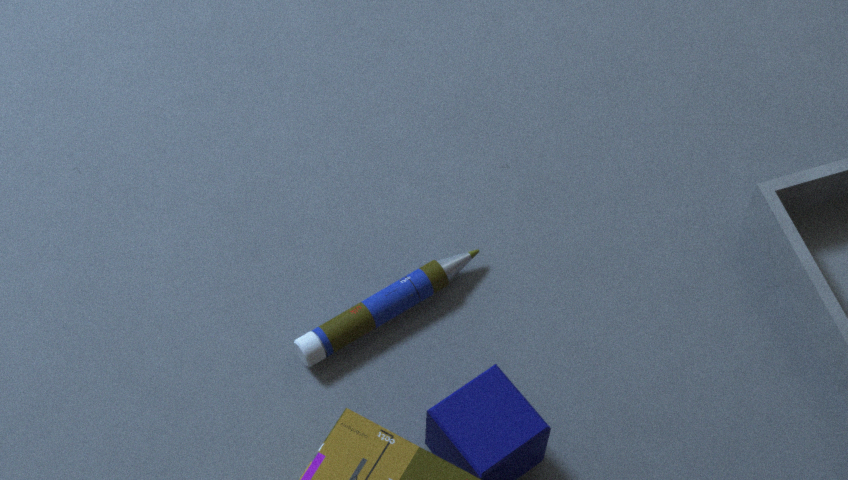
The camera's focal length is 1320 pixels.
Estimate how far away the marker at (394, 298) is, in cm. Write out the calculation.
Actual span ~ 10.7 cm
Opposite edges: (299, 355), (478, 250)
Span in the image = sqrt((478 - 299)**2 + (355 - 250)**2) = 208 px
Depth = focal length * actual span / span in the image = 1320 * 10.7 / 208 = 67.9 cm
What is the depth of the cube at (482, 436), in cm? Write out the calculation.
Actual span ~ 4.3 cm
Opposite edges: (452, 463), (526, 400)
Span in the image = sqrt((526 - 452)**2 + (463 - 400)**2) = 97 px
Depth = focal length * actual span / span in the image = 1320 * 4.3 / 97 = 58.5 cm
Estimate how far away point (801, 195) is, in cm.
68.1
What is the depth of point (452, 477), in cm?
57.3
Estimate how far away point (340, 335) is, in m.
0.639
